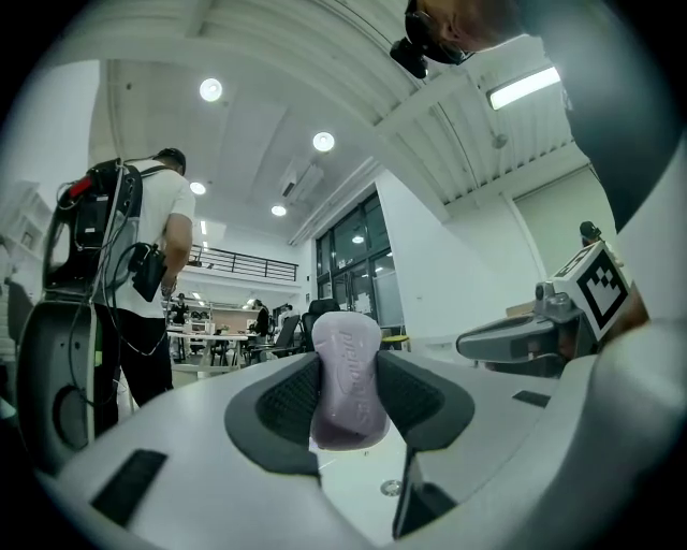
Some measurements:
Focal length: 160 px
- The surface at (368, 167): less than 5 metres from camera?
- yes
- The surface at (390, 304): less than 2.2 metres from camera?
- no
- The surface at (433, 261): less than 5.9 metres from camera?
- yes
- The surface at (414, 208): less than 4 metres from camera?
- yes
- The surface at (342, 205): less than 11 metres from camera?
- yes
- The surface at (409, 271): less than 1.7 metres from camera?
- no
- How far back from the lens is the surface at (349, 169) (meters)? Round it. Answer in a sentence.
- The depth is 4.3 metres.
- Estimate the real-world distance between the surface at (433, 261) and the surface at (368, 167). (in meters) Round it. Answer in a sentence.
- My estimate is 2.9 metres.
